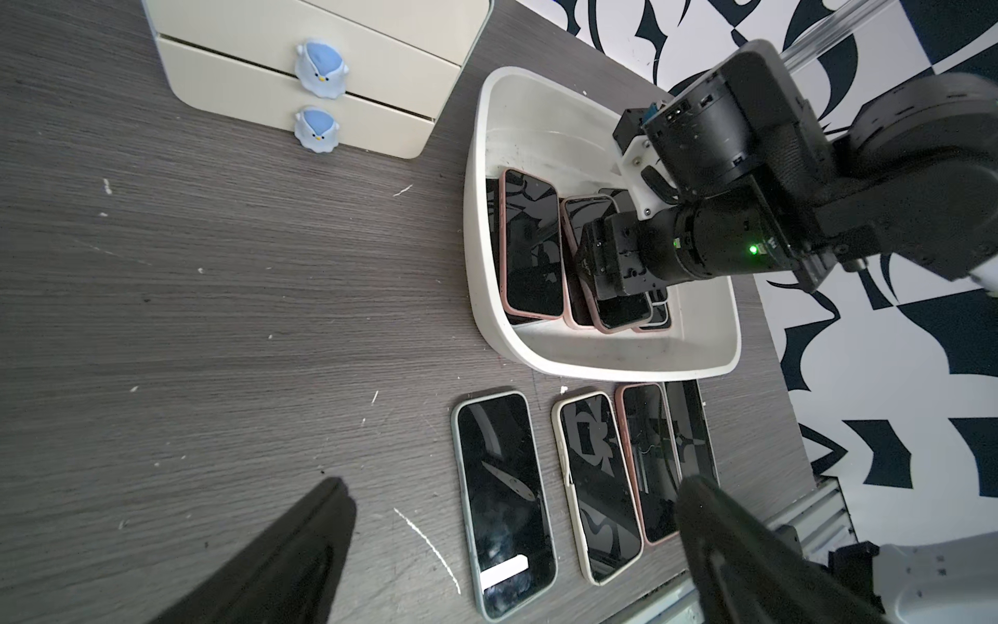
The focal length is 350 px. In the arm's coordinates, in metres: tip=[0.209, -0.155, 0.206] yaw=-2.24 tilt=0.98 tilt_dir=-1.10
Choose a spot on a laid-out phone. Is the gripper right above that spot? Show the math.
Laid-out phone: at (507, 525)
Where the gripper would land: (365, 469)
Error right in the image ≈ 0.115 m
Error up in the image ≈ -0.041 m
Image right, in the arm's axes = (cos(yaw), sin(yaw)) = (cos(-2.24), sin(-2.24)) = (-0.620, -0.784)
Image up, in the arm's axes = (-sin(yaw), cos(yaw)) = (0.784, -0.620)
Move = error right × image right + error up × image up = 0.115 × (-0.620, -0.784) + (-0.041) × (0.784, -0.620) = (-0.103, -0.065) m
New position = tip + move = (0.209, -0.155) + (-0.103, -0.065) = (0.106, -0.220) m
Length of the move = √((-0.103)² + (-0.065)²) = 0.122 m
Lined up (within 0.02 m)? 0.122 ≥ 0.02, so no
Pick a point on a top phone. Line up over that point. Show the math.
Top phone: at (532, 276)
Where the gripper would land: (365, 469)
Error right in the image ≈ 0.130 m
Error up in the image ≈ 0.163 m
Image right, in the arm's axes = (cos(yaw), sin(yaw)) = (cos(-2.24), sin(-2.24)) = (-0.620, -0.784)
Image up, in the arm's axes = (-sin(yaw), cos(yaw)) = (0.784, -0.620)
Move = error right × image right + error up × image up = 0.130 × (-0.620, -0.784) + 0.163 × (0.784, -0.620) = (0.047, -0.203) m
New position = tip + move = (0.209, -0.155) + (0.047, -0.203) = (0.256, -0.358) m
Length of the move = √(0.047² + (-0.203)²) = 0.208 m
Lined up before moving (within 0.02 m)? 0.208 ≥ 0.02, so no
